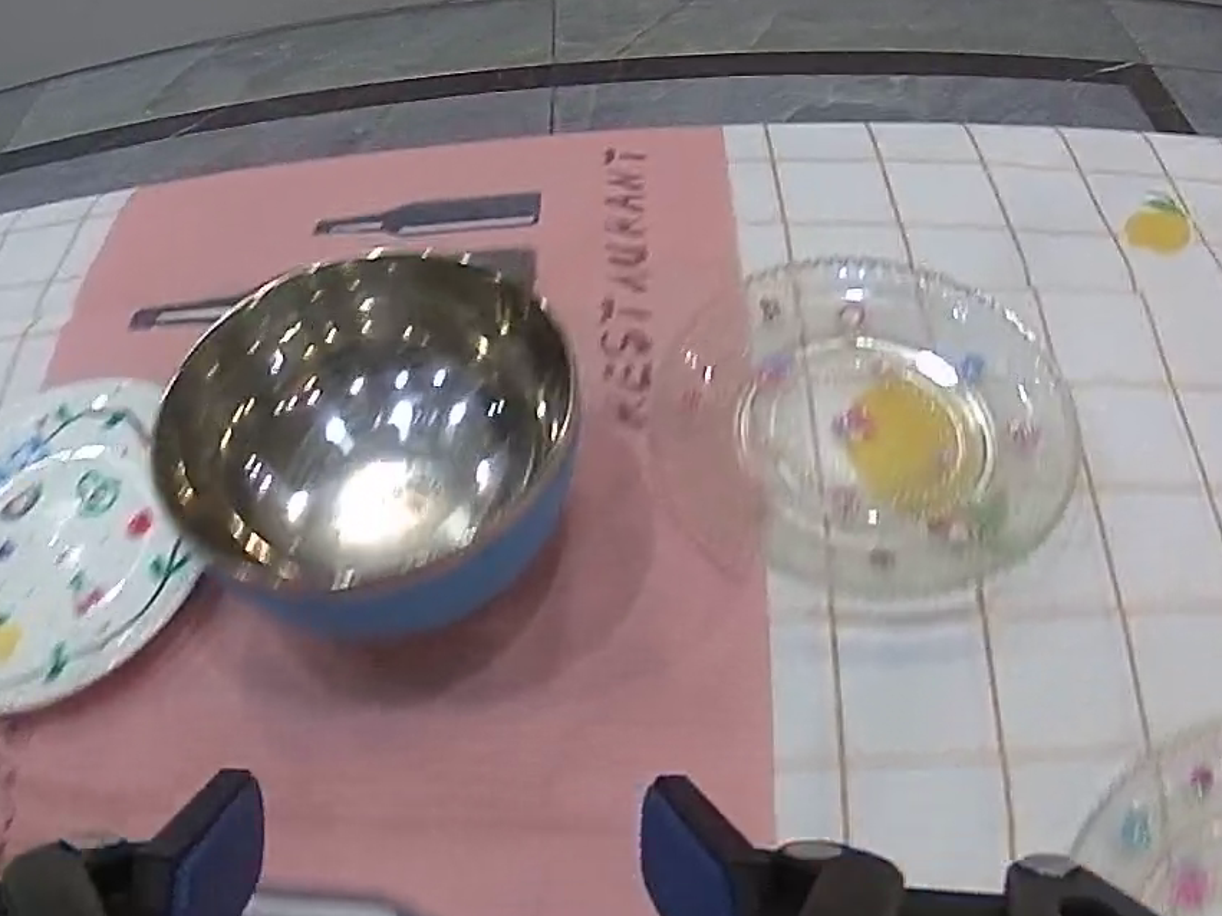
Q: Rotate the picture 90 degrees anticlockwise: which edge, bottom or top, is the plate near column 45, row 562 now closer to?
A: bottom
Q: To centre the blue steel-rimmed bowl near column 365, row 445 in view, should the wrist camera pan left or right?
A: left
